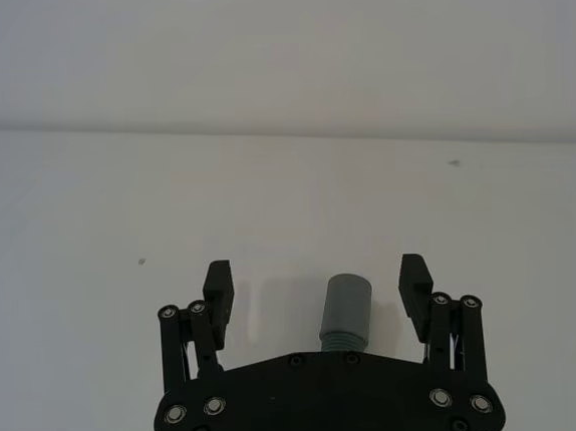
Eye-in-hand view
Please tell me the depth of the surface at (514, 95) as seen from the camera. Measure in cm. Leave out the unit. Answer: 33.3
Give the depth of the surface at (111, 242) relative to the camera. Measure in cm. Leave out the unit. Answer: 31.9
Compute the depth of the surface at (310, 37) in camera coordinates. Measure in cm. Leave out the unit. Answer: 31.7
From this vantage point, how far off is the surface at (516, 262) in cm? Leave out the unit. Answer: 27.5
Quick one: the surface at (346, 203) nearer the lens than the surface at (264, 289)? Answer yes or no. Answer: No
